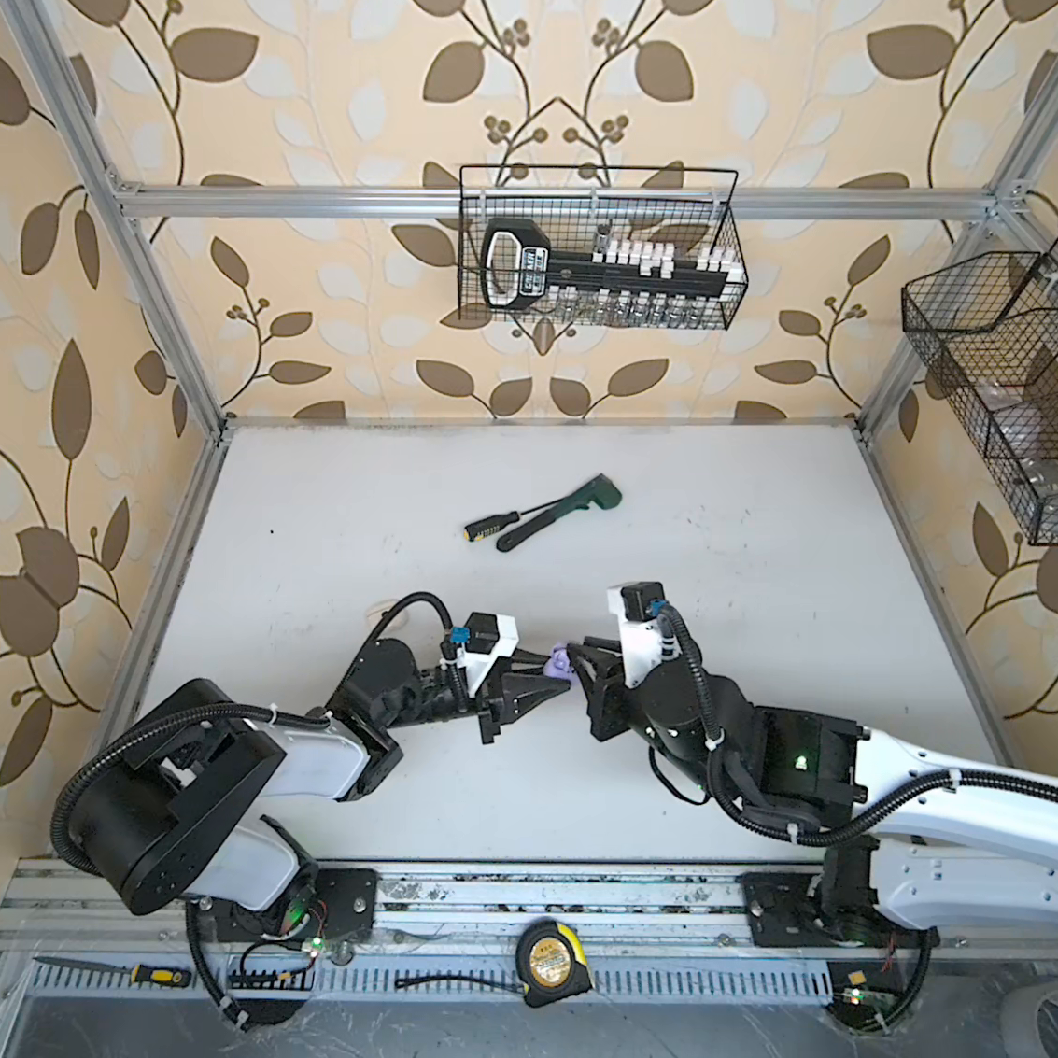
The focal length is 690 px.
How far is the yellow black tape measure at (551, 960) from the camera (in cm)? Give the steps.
True size ~ 7.1 cm
Edge pixels: (516, 967), (586, 952)
Size in pixels = sqrt((586 - 516)**2 + (967 - 952)**2) = 72 px
Distance = focal length * true size / size in pixels = 690 * 7.1 / 72 = 68.0 cm
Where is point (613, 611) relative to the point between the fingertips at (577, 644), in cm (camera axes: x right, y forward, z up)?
2.4, -8.6, 5.0
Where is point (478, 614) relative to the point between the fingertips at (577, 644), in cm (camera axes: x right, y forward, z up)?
-10.2, -5.0, 4.0
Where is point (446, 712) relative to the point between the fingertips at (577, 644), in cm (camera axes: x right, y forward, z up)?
-13.5, -1.4, -6.7
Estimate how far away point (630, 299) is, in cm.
88.7
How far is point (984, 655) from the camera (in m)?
0.980
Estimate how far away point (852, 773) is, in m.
0.501
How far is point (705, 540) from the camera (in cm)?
106.8
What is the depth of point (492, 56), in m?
0.813
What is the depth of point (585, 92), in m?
0.843
